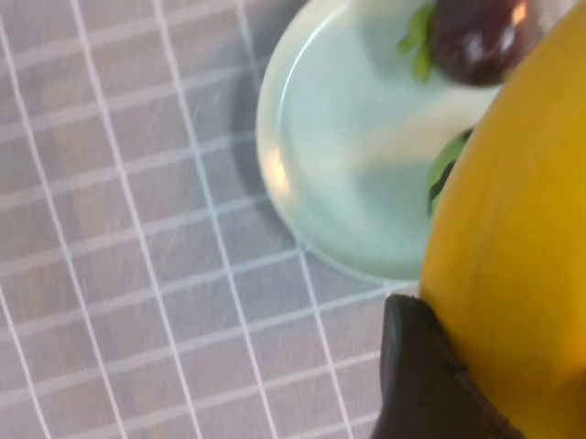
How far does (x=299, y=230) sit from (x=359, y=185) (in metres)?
0.048

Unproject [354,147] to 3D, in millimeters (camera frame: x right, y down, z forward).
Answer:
(41, -53, 348)

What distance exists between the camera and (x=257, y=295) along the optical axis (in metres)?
0.364

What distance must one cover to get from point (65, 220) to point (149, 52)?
0.398 feet

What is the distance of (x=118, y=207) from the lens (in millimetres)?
361

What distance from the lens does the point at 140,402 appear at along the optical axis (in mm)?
373

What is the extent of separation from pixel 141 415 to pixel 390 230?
0.205 metres

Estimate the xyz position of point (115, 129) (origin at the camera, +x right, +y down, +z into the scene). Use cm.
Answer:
(-11.1, -6.6, 35.7)

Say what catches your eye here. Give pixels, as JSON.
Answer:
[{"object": "banana", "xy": [513, 238]}]

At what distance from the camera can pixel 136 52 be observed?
0.351 metres

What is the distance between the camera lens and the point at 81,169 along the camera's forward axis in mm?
360

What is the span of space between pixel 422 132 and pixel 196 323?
0.190 metres

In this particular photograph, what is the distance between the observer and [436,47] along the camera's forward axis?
326 millimetres

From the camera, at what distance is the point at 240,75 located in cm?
35.0

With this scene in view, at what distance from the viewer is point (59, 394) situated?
1.231ft
